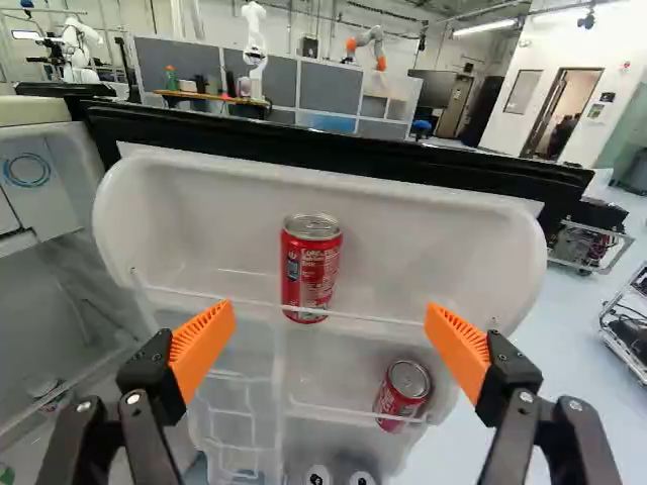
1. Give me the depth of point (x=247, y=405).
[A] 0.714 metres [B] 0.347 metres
B
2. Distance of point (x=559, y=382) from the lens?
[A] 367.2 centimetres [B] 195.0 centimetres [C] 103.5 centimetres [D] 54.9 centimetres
C
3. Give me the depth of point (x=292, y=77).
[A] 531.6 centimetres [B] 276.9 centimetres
B
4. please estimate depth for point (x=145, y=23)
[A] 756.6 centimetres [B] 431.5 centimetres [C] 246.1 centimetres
B
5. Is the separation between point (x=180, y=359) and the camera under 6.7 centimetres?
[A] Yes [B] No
B
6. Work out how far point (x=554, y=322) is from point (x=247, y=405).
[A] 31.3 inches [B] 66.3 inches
B
